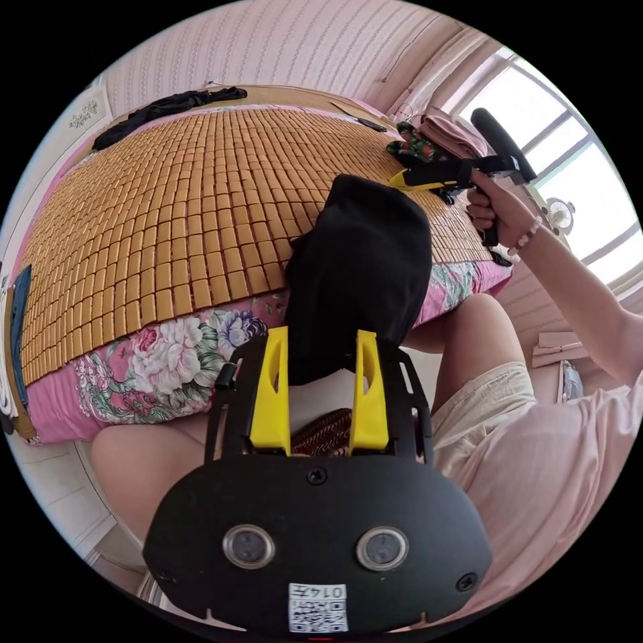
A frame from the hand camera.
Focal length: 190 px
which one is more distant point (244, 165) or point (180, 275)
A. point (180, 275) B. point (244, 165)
B

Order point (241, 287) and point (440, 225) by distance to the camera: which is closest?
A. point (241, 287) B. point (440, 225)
A

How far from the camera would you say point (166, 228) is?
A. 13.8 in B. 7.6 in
B

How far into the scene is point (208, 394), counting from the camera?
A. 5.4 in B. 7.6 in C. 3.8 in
B

